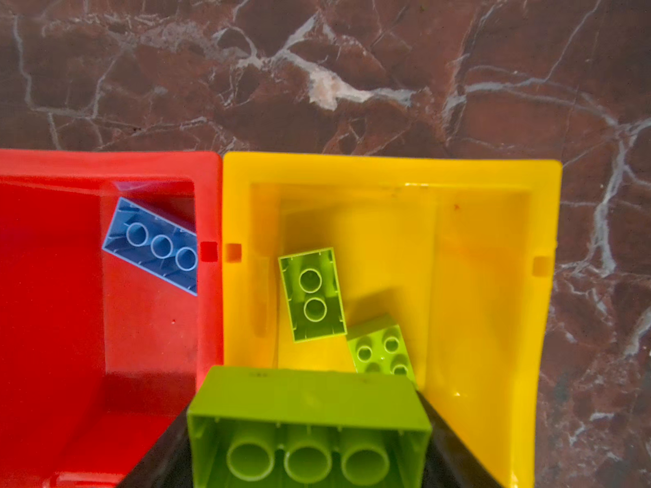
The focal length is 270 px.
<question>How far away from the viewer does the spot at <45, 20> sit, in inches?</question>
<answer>about 6.5 in</answer>
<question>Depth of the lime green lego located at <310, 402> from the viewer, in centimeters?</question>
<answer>about 6.8 cm</answer>
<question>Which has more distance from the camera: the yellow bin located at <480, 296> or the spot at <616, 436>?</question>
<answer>the spot at <616, 436></answer>
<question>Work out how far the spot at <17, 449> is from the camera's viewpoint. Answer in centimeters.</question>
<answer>about 12.4 cm</answer>
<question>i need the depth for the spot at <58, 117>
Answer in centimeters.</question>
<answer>about 17.0 cm</answer>
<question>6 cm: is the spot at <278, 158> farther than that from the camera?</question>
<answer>yes</answer>
